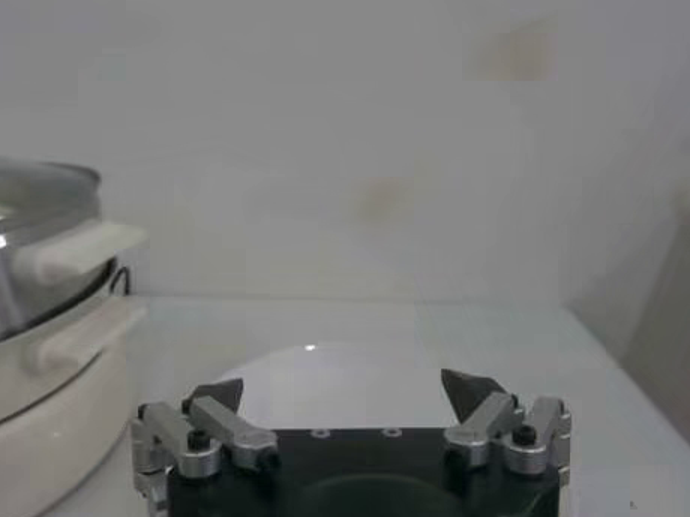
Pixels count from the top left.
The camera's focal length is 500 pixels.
| nearer to lens (the point at (630, 484) / the point at (585, 68)) | point at (630, 484) |
| the point at (585, 68) distance from the point at (630, 484) (inches) | 17 |
| viewer distance to the point at (452, 466) (inches) | 6 |
| camera depth of the point at (63, 439) (inches) | 14 |
| direct distance the point at (351, 63)–the point at (63, 439) (inches) | 19 |
| dist the point at (83, 210) to the point at (105, 400) (inches) | 6 |
| camera-to-point at (83, 210) distance (inches) | 14 |
| sensor-to-point at (105, 400) distance (inches) | 16 |
